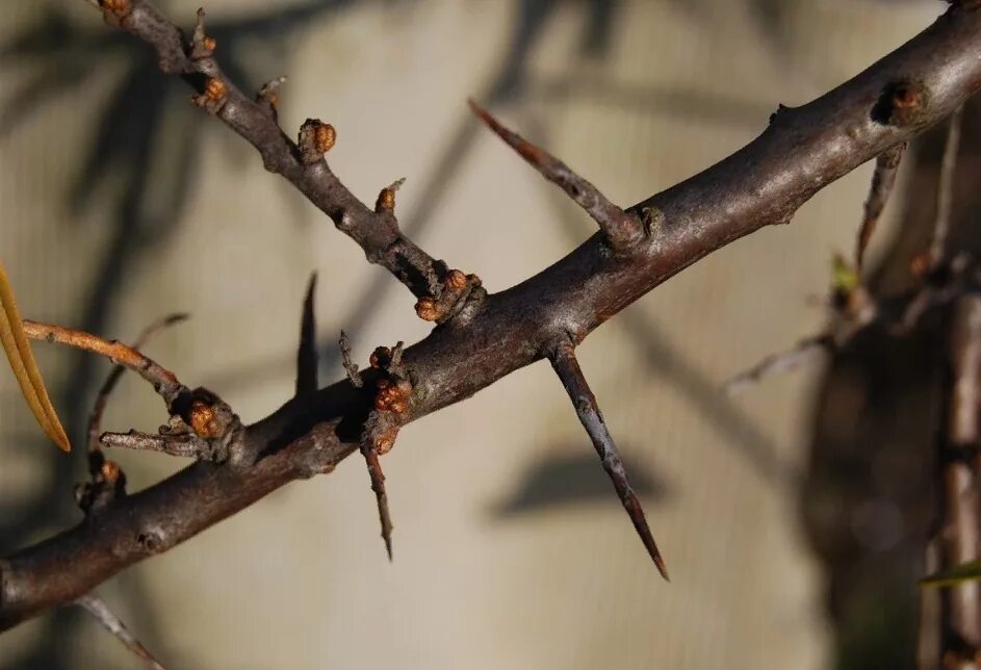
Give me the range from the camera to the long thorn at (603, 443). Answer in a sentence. Measured from the camera, the long thorn at (603, 443) is 10.4 cm away.
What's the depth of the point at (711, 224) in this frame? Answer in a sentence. Looking through the camera, the point at (711, 224) is about 11.4 cm away.
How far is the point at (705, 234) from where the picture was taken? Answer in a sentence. The point at (705, 234) lies at roughly 11.4 cm from the camera.
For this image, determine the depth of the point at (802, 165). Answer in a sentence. Measured from the camera, the point at (802, 165) is 11.2 cm away.
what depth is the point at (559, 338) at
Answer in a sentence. The point at (559, 338) appears at a camera distance of 11.3 cm.
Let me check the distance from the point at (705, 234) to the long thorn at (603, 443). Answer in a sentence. The distance separating the point at (705, 234) and the long thorn at (603, 443) is roughly 2.4 cm.
